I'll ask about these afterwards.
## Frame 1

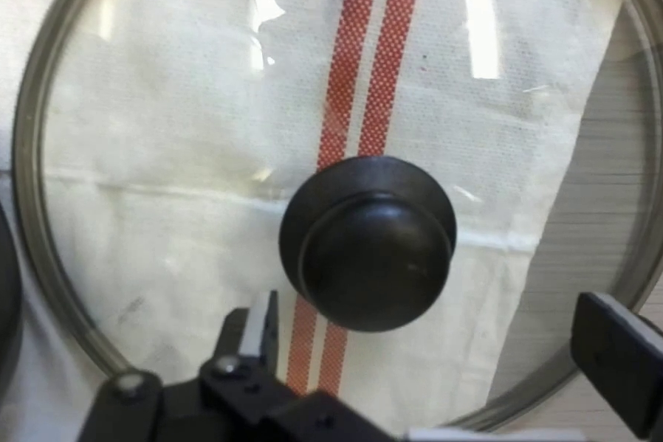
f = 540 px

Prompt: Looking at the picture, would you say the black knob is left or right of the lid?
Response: right

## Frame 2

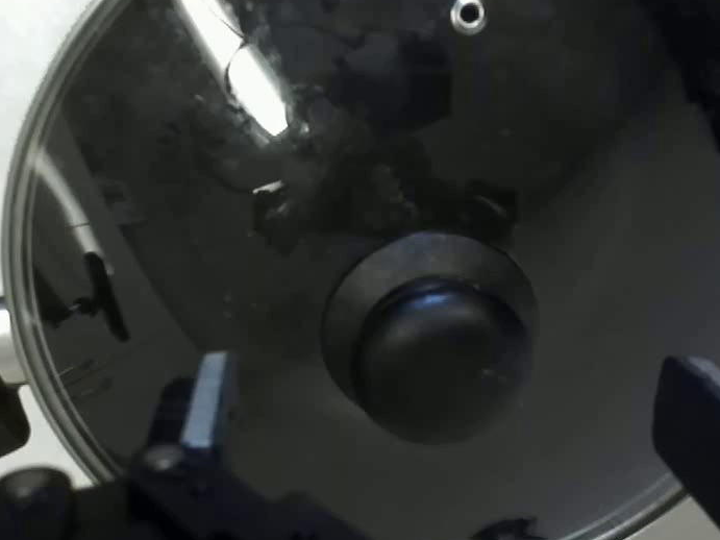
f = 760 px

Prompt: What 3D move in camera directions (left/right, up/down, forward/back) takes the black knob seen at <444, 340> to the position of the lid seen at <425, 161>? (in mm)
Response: 3 left, 47 up and 8 forward

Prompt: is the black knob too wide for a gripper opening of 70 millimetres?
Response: nope

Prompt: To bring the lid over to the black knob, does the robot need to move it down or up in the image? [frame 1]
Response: down

